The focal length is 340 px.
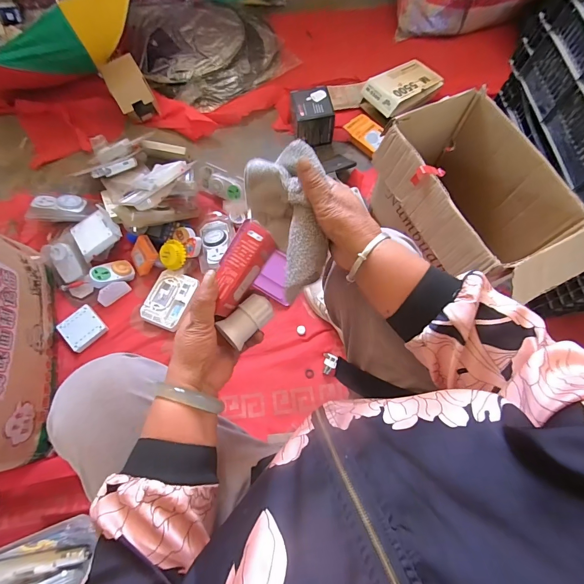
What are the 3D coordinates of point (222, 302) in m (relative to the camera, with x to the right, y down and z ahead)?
(-0.072, 0.011, 0.354)

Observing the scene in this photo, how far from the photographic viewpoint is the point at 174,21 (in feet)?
4.059

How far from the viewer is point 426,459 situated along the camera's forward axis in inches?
8.62

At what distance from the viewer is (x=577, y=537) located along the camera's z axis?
149mm

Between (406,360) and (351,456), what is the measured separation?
6.43 inches

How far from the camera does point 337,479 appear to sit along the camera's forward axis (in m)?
0.248

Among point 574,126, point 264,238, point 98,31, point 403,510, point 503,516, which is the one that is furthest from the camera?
point 98,31

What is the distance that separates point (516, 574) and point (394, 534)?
67 millimetres

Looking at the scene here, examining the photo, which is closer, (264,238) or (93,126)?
(264,238)

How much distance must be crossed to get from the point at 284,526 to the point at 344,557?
0.156 feet

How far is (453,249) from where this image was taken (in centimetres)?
64.9

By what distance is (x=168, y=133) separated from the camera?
3.472 feet

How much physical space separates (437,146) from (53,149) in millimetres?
1138

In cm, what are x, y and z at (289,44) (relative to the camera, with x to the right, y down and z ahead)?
(-0.7, -89.3, 122.4)

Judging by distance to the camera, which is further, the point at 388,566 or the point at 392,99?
the point at 392,99

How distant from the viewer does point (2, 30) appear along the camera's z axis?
1.177m

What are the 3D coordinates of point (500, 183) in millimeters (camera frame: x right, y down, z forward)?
(470, -245, 767)

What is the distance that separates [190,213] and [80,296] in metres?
0.366

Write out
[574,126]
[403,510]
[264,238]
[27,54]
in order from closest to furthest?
[403,510]
[264,238]
[574,126]
[27,54]

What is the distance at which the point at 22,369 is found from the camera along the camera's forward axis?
0.688m

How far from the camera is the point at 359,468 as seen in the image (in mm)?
244

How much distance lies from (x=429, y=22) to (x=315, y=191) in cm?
136.4
